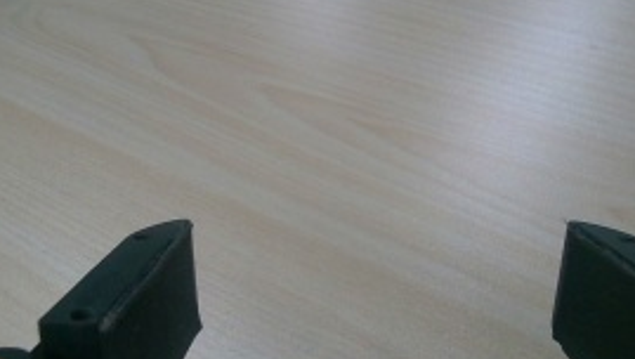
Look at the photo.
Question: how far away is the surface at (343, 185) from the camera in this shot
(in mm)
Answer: approximately 180mm

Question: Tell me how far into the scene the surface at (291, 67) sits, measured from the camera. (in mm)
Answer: approximately 242mm

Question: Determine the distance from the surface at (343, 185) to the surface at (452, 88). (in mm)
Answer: approximately 80mm

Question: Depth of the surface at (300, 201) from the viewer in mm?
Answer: approximately 174mm

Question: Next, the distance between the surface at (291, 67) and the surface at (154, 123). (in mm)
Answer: approximately 69mm

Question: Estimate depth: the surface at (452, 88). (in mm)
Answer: approximately 227mm

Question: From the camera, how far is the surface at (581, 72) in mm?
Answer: approximately 237mm

